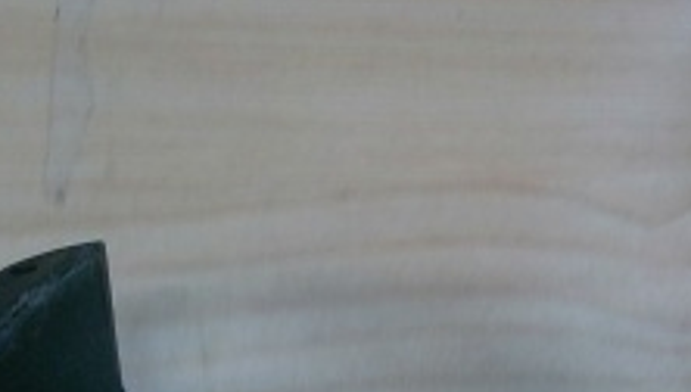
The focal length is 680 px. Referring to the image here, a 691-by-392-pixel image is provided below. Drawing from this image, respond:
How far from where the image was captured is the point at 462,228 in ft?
0.447

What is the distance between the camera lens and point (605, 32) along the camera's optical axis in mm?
180

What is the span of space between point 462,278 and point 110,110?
8.1cm

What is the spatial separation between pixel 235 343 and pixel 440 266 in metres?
0.042

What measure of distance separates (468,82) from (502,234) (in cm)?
4.4

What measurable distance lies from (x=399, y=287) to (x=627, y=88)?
8.5cm

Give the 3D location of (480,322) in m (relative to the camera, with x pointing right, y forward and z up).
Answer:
(0.025, 0.124, -0.024)

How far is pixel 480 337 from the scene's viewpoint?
4.80 inches

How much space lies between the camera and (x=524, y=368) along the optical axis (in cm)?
11.9

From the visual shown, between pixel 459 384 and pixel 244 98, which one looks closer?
pixel 459 384

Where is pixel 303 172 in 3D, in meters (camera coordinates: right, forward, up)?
(-0.008, 0.141, 0.005)

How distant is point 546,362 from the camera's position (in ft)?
0.393

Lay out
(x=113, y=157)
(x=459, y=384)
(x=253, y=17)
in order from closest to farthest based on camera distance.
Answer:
1. (x=459, y=384)
2. (x=113, y=157)
3. (x=253, y=17)

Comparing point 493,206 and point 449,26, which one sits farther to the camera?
point 449,26

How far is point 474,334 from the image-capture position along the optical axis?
0.400 feet

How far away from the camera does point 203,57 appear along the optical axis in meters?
0.158

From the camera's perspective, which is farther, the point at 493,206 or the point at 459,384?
the point at 493,206

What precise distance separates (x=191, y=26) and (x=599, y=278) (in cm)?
10.8

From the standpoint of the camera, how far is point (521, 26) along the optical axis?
0.178m

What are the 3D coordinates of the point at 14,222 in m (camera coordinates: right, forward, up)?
(-0.061, 0.127, -0.005)

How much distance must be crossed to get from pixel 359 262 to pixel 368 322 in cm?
1.3

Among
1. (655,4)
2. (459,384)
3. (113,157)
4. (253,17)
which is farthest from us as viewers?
(655,4)

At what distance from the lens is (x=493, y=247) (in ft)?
0.441
